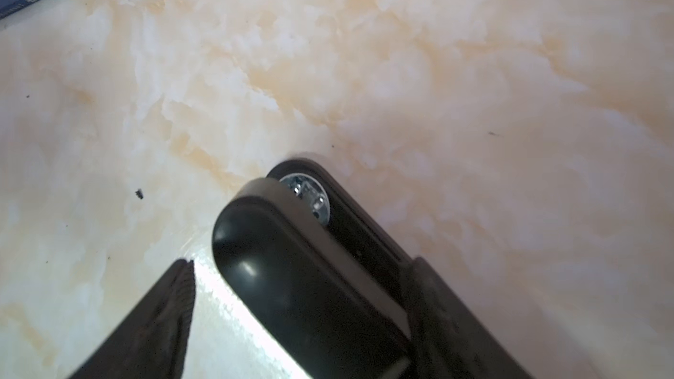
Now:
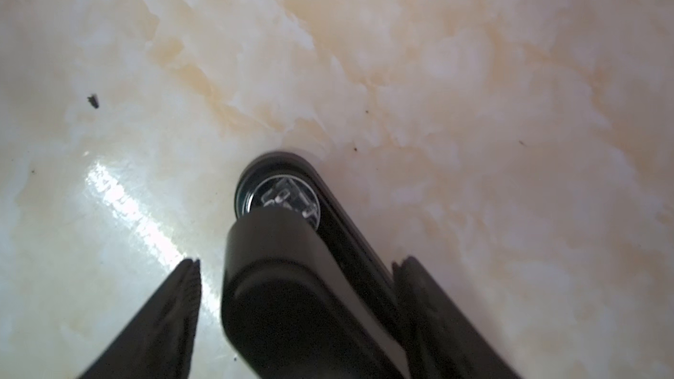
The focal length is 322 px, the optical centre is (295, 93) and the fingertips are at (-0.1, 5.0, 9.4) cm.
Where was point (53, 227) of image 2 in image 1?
[124, 301]
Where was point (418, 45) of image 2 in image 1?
[360, 77]
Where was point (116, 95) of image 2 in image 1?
[153, 185]
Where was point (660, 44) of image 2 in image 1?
out of view
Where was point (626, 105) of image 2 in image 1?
[596, 62]
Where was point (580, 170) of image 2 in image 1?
[574, 143]
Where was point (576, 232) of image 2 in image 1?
[602, 215]
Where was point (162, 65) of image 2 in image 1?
[178, 154]
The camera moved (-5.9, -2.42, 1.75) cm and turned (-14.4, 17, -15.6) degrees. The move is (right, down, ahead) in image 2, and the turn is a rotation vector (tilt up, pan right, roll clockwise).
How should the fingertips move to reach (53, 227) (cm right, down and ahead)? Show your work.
Match in image 1: (124, 301)
Lens distortion: small
Without the rotation = (124, 301) rotated by (14.4, -17, 15.6) degrees = (-44, 166)
Disparity in x = -44 - 53 = -97 px
Pixels from centre = -44 - 295 = -339 px
Depth = (focal length × move right - pixels from centre × move ahead) / disparity = (322 × (-5.9) - (-339) × 1.75) / (-97) = (-1899.8 - (-593.25)) / (-97) = -1306.55 / (-97) = 13.5 cm
Right of the camera ≈ -10.2 cm
Down from the camera ≈ 5.3 cm
Offset = (right, down, depth) - fingertips = (-10.2, 5.3, 13.5) - (-0.1, 5.0, 9.4) = (-10.1, 0.3, 4.1) cm
Would closing now pinch that exact spot? no
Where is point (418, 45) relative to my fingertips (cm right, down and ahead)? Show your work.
Match in image 1: (360, 77)
Lens distortion: small
Without the rotation = (360, 77) rotated by (14.4, -17, 15.6) degrees = (278, 0)
Disparity in x = 278 - 418 = -140 px
Pixels from centre = 278 - 295 = -17 px
Depth = (focal length × move right - pixels from centre × move ahead) / disparity = (322 × (-5.9) - (-17) × 1.75) / (-140) = (-1899.8 - (-29.75)) / (-140) = -1870.05 / (-140) = 13.4 cm
Right of the camera = (x - centre x) × depth / focal length = (418 - 295) × 13.4 / 322 = 5.1 cm
Down from the camera = (y - centre y) × depth / focal length = (45 - 93) × 13.4 / 322 = -2.0 cm
Offset = (right, down, depth) - fingertips = (5.1, -2.0, 13.4) - (-0.1, 5.0, 9.4) = (5.2, -7.0, 4.0) cm
Would closing now pinch that exact spot? no
